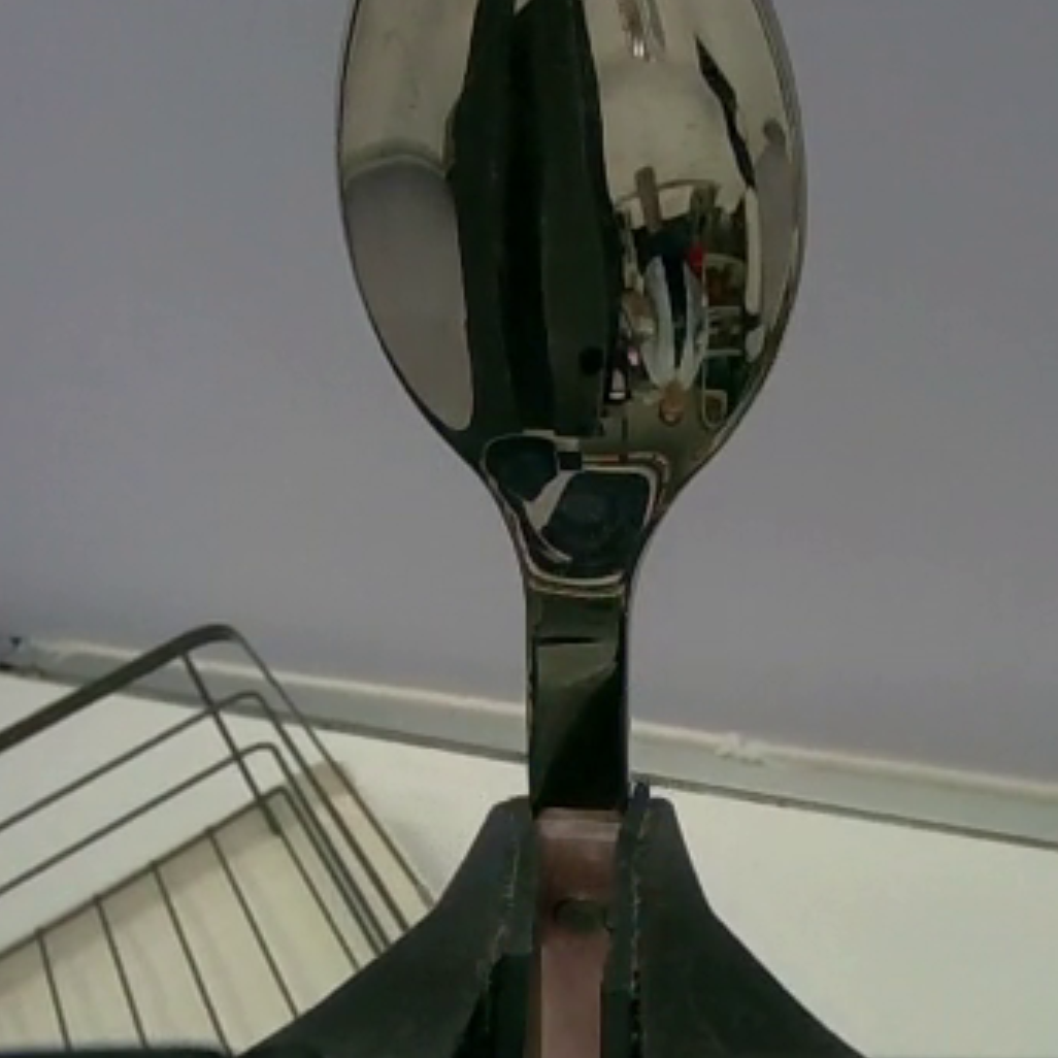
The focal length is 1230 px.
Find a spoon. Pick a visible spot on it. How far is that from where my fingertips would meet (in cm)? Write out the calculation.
Where the fingertips would meet: pixel (591, 829), depth ≈ 14.9 cm
Spoon: pixel (570, 119), depth ≈ 10.6 cm
Forward = object depth - fingertip depth = 10.6 - 14.9 = -4.3 cm
Right of the fingertips ≈ 0.0 cm
Down from the fingertips ≈ -6.7 cm
Distance = √(forward² + right² + down²) = √((-4.3)² + 0.0² + (-6.7)²) = 8.0 cm
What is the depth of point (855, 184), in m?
0.406
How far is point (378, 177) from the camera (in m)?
0.111
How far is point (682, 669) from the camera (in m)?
0.621
